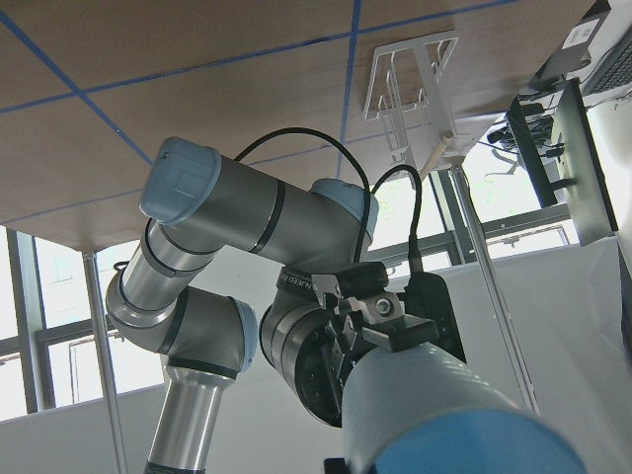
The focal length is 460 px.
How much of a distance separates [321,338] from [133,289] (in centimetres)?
27.3

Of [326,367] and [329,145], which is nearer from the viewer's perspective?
[326,367]

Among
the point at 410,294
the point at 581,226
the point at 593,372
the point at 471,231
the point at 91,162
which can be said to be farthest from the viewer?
the point at 593,372

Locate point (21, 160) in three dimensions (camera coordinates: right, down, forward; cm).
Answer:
(-50.0, -13.4, 77.4)

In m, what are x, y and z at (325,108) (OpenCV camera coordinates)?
(0.016, -0.245, 0.856)

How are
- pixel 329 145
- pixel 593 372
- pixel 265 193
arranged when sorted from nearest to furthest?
pixel 265 193 → pixel 329 145 → pixel 593 372

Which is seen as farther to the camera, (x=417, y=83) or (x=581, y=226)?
(x=581, y=226)

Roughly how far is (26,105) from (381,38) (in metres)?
0.513

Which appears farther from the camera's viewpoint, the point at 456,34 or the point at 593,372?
the point at 593,372

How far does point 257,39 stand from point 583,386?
2.814 metres

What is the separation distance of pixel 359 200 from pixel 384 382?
31.6cm

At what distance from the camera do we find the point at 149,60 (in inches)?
23.83

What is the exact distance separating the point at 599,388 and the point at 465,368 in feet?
9.976

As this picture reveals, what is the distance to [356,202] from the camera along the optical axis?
1.527 ft

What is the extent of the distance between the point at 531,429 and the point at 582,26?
3.163 feet

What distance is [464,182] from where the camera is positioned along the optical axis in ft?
4.632

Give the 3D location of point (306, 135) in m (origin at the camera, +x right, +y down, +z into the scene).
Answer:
(-0.021, -0.217, 0.960)

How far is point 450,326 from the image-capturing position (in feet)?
1.138

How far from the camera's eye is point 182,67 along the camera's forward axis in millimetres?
636

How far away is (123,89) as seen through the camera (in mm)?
654

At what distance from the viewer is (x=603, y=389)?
8.649ft

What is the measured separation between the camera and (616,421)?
2.607 m

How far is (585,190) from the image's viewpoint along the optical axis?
100.5cm
